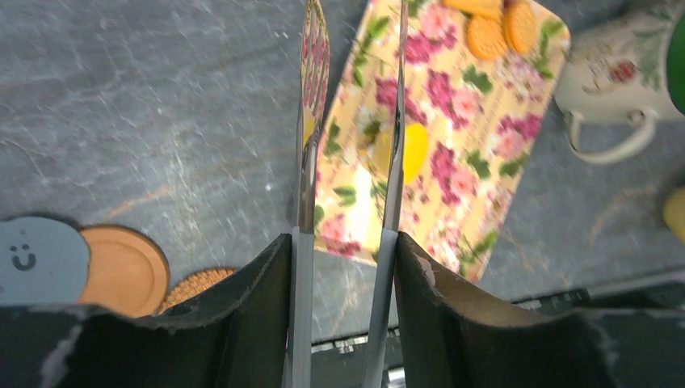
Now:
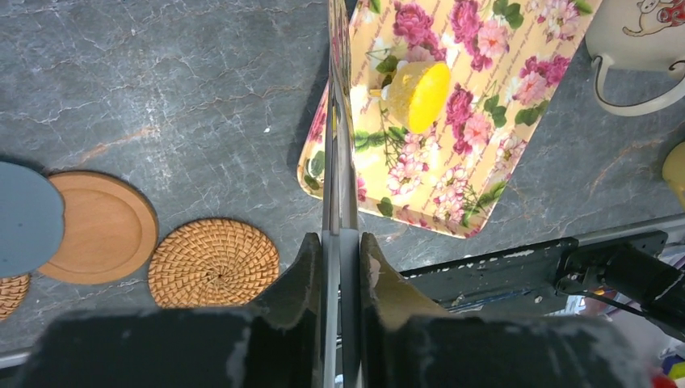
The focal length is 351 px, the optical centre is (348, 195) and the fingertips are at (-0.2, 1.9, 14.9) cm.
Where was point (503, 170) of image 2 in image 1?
[494, 220]
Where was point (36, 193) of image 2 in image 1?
[67, 245]
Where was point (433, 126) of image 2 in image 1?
[419, 180]
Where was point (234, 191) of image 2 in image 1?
[238, 243]
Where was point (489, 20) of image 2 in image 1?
[461, 88]
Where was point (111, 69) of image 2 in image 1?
[140, 141]
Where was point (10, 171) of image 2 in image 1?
[48, 226]
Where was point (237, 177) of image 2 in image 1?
[241, 230]
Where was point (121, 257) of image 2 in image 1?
[134, 305]
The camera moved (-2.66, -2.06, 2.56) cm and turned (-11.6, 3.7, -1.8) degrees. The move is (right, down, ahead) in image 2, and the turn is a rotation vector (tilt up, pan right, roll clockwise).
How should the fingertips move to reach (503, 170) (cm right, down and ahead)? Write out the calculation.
In image 1: (494, 220)
Lens distortion: small
Corrected for the turn = (494, 220) rotated by (11.6, -3.7, 1.8) degrees = (469, 153)
Parallax in x = 469 - 503 = -34 px
Pixels from centre = 469 - 348 = 121 px
Depth = (focal length * move right - pixels from centre * move ahead) / parallax = (351 * (-2.66) - 121 * 2.56) / (-34) = (-933.66 - 309.76) / (-34) = -1243.42 / (-34) = 36.6 cm
Right of the camera: about 16.3 cm
Down from the camera: about -2.6 cm
From the fingertips = (right, down, depth) - fingertips = (16.3, -2.6, 36.6) - (-0.2, 1.9, 14.9) = (16.5, -4.5, 21.7) cm
Would the fingertips close on that exact spot? no
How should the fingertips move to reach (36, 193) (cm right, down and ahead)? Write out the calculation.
In image 1: (67, 245)
Lens distortion: small
Corrected for the turn = (67, 245) rotated by (11.6, -3.7, 1.8) degrees = (29, 165)
Parallax in y = 165 - 193 = -28 px
Pixels from centre = 165 - 195 = -30 px
Depth = (focal length * move down - pixels from centre * move ahead) / parallax = (351 * (-2.06) - (-30) * 2.56) / (-28) = (-723.06 - (-76.8)) / (-28) = -646.26 / (-28) = 23.1 cm
Right of the camera: about -20.8 cm
Down from the camera: about -0.1 cm
From the fingertips = (right, down, depth) - fingertips = (-20.8, -0.1, 23.1) - (-0.2, 1.9, 14.9) = (-20.6, -2.0, 8.2) cm
Would the fingertips close on that exact spot? no
